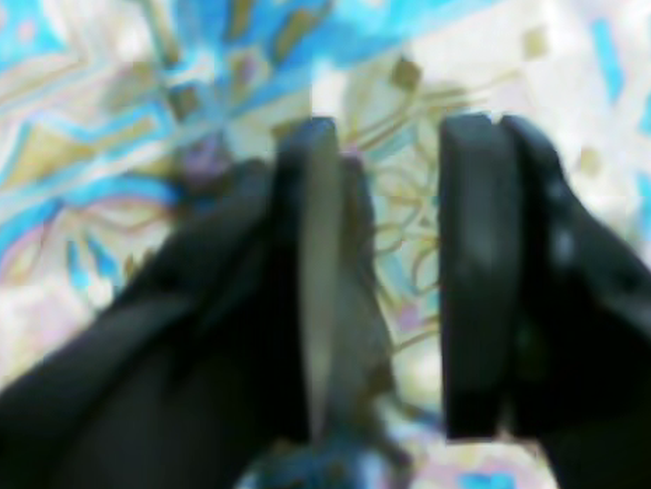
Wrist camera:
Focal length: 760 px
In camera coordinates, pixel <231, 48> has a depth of 19.5 cm.
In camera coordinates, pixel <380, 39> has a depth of 19.2 cm.
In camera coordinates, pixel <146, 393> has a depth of 7.7 cm.
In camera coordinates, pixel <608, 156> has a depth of 19.1 cm.
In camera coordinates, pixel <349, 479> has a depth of 20.7 cm.
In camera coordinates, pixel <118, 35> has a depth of 19.6 cm.
